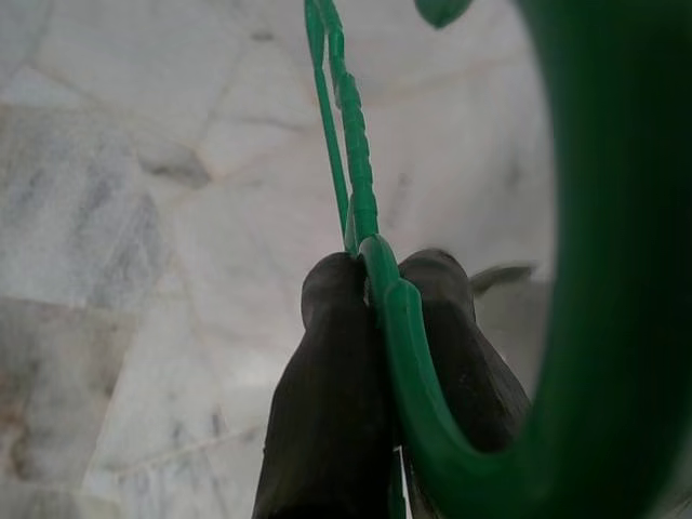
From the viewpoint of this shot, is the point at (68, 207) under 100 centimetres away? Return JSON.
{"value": true}
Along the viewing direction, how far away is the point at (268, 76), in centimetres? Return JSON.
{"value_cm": 62.0}
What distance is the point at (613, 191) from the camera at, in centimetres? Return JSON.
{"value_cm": 8.2}
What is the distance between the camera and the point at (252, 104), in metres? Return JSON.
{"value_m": 0.626}
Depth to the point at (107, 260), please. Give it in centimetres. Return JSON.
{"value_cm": 69.2}
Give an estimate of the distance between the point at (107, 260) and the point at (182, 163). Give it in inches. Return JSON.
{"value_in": 7.8}
